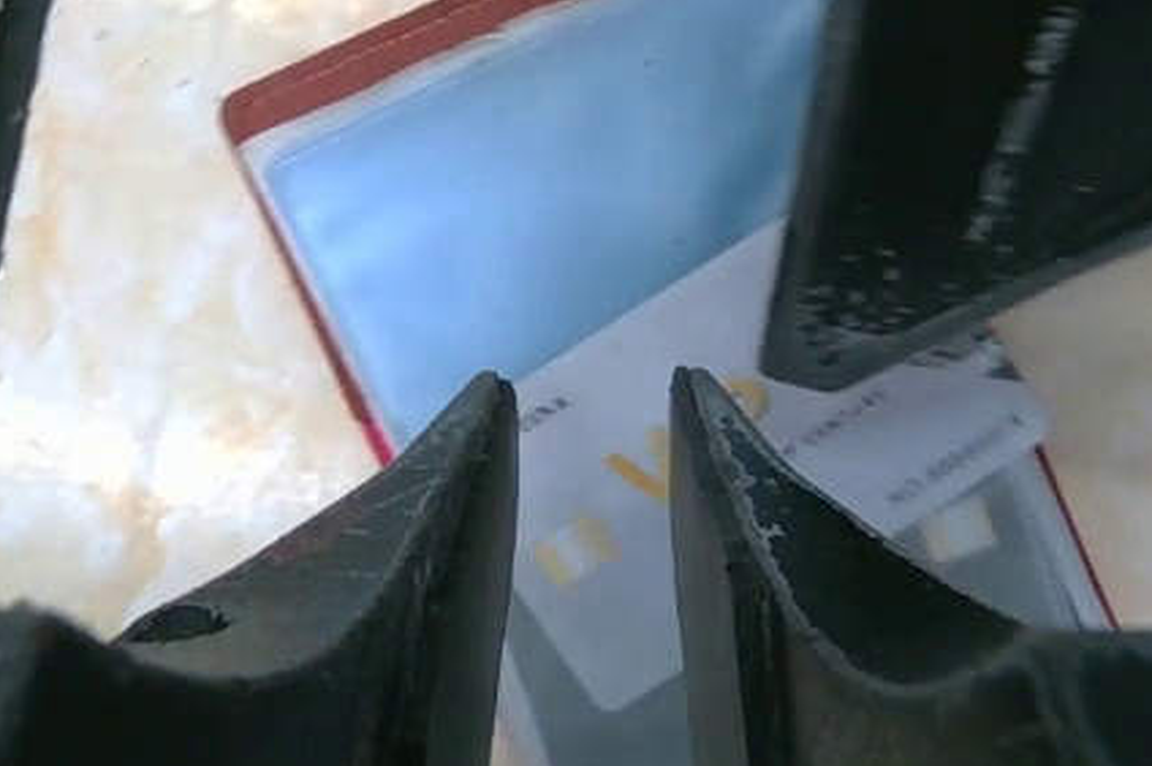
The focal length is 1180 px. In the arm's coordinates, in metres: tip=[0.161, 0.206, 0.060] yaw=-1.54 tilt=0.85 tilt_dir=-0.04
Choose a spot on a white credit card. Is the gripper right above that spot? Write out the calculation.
White credit card: pixel (897, 441)
Going straight down, the gripper lands at: (576, 368)
Error right in the image: about 0.052 m
Error up in the image: about -0.012 m
Image right, in the arm's axes = (cos(yaw), sin(yaw)) = (cos(-1.54), sin(-1.54)) = (0.031, -1.000)
Image up, in the arm's axes = (-sin(yaw), cos(yaw)) = (1.000, 0.031)
Move = error right * image right + error up * image up = 0.052 * (0.031, -1.000) + (-0.012) * (1.000, 0.031) = (-0.010, -0.052) m
New position = tip + move = (0.161, 0.206) + (-0.010, -0.052) = (0.151, 0.154) m
Distance to move = sqrt((-0.010)^2 + (-0.052)^2) = 0.053 m
Lined up (within 0.02 m)? 0.053 >= 0.02, so no
